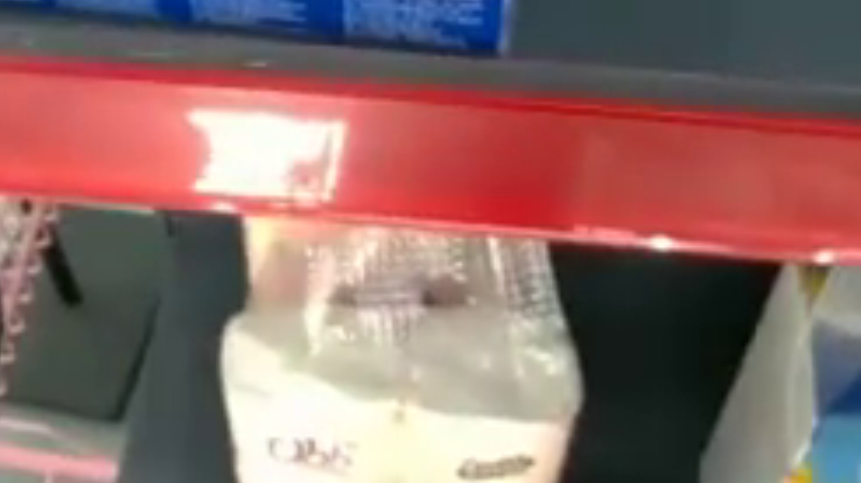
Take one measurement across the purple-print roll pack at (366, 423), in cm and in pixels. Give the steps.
True size ≈ 15.6 cm
Edge pixels: (232, 416), (567, 435)
Apparent size = √((567 - 232)² + (435 - 416)²) = 336 px
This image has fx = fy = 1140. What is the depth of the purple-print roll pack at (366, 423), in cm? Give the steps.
Distance from the camera = focal length × true size / apparent size = 1140 × 15.6 / 336 = 52.9 cm
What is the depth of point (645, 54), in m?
0.30
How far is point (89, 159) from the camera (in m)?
0.32
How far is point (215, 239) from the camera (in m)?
0.79
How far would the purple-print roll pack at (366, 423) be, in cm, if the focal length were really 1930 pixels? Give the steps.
Distance from the camera = focal length × true size / apparent size = 1930 × 15.6 / 336 = 89.6 cm
